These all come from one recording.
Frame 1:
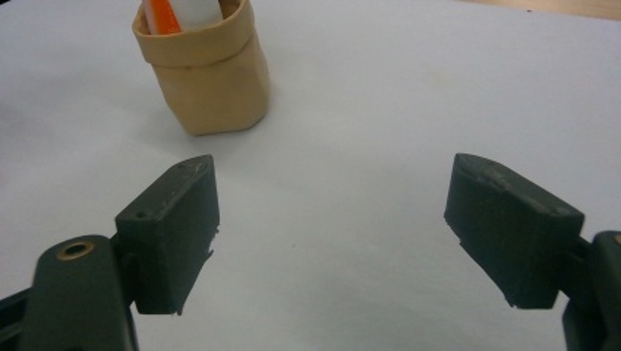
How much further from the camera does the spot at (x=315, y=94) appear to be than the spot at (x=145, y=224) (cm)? approx. 18.0 cm
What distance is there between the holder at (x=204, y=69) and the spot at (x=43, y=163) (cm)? approx. 14.4 cm
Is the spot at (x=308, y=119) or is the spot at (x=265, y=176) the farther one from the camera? the spot at (x=308, y=119)
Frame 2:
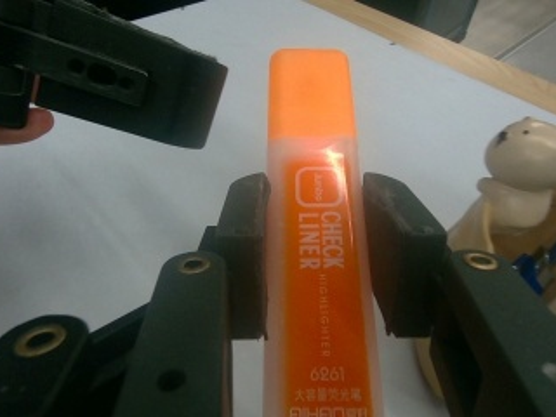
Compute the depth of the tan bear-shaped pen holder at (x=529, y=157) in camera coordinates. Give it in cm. approx. 11.7 cm
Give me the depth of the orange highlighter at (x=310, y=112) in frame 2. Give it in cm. approx. 9.8 cm
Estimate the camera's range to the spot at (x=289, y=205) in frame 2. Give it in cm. approx. 8.5 cm
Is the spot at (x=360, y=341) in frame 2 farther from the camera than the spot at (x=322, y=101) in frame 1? no
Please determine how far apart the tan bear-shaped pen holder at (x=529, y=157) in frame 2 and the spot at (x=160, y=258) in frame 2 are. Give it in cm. approx. 17.2 cm
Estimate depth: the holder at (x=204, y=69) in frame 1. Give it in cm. approx. 18.1 cm
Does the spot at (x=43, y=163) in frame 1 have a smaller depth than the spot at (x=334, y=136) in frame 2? no
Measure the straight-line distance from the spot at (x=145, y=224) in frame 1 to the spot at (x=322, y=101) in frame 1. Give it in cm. approx. 19.1 cm
